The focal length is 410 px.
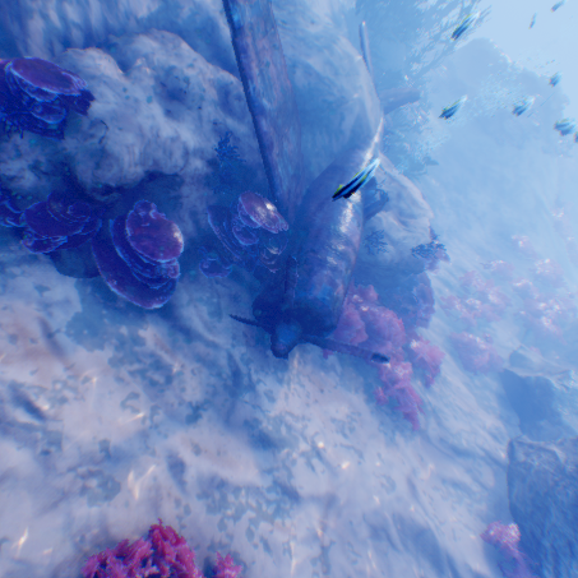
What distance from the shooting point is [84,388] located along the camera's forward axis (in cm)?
513

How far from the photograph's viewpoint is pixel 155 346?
6028 millimetres

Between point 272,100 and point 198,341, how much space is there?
14.6 ft

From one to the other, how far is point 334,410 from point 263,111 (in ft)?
18.5

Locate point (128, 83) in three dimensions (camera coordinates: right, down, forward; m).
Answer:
(-2.51, -3.22, 5.94)

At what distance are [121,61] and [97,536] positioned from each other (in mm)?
6567

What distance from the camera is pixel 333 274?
741cm

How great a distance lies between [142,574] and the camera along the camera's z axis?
418 cm

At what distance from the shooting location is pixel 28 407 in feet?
15.0

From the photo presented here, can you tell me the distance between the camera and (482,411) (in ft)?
38.5

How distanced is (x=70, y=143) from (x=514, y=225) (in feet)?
71.7

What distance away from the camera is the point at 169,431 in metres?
5.61

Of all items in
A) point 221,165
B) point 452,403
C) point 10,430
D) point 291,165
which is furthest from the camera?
point 452,403

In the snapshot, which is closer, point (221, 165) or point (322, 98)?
point (221, 165)

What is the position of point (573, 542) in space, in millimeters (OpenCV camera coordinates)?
(5009, 4436, 8079)

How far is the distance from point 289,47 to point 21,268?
7804mm

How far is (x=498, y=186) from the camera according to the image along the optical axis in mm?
21676

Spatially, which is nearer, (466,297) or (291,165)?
(291,165)

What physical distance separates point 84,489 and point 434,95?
25.5 metres

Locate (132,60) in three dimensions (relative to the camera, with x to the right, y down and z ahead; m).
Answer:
(-2.57, -3.75, 6.20)

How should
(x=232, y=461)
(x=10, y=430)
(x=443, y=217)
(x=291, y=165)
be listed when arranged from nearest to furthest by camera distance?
(x=10, y=430) < (x=232, y=461) < (x=291, y=165) < (x=443, y=217)

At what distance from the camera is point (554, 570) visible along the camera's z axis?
803 centimetres
